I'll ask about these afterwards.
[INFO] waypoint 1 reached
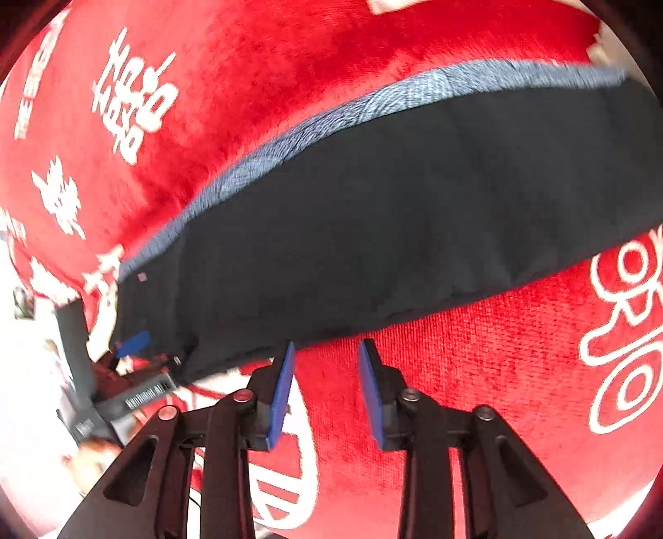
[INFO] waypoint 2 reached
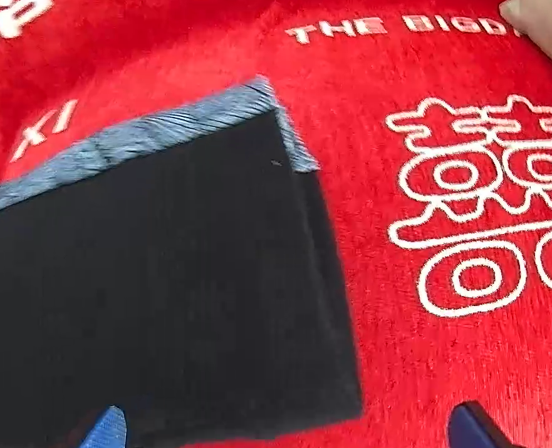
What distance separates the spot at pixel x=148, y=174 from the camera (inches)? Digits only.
7.9
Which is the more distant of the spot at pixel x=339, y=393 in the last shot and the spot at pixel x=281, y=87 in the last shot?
spot at pixel x=281, y=87 in the last shot
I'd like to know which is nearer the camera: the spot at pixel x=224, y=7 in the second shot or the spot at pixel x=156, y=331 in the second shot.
spot at pixel x=156, y=331 in the second shot
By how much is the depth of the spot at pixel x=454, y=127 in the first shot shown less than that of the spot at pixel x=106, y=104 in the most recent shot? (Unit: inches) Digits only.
7.7
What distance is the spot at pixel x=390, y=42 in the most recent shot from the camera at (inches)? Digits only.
12.2
